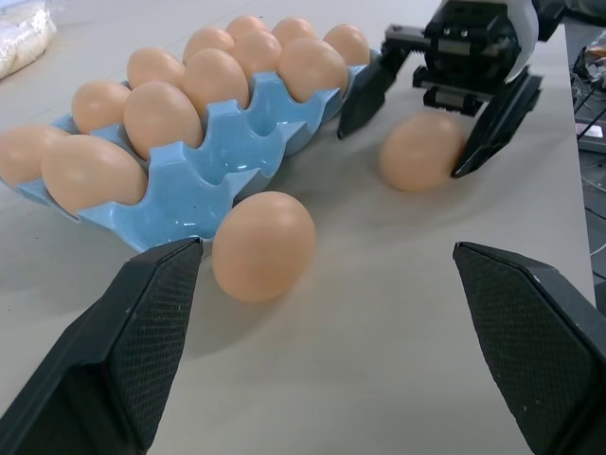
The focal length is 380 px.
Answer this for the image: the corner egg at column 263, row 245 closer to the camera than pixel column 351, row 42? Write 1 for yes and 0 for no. 1
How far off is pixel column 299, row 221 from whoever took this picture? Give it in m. I'd estimate 0.156 m.
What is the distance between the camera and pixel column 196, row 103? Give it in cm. About 22.3 cm from the camera.
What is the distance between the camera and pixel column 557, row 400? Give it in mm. About 64 mm.
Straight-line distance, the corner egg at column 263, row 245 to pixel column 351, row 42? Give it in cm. About 20.2 cm apart.
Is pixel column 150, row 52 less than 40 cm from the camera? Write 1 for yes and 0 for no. 1
